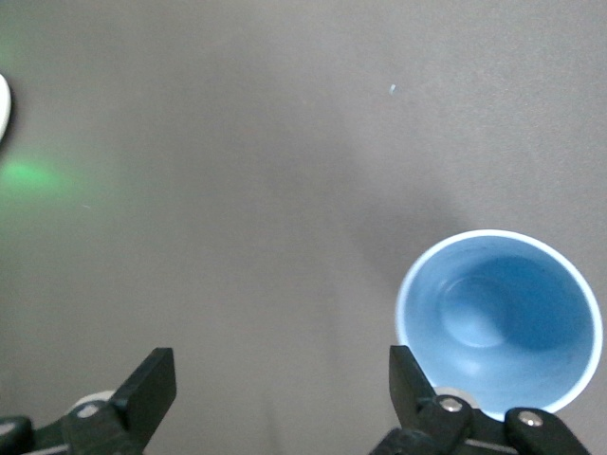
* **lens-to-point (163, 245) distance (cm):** 35.7
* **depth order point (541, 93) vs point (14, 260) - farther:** point (14, 260)
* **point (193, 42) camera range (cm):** 38.8
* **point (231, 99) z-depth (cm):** 35.6
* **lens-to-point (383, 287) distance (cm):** 27.4
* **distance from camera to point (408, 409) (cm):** 12.3
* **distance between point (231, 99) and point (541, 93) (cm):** 25.9
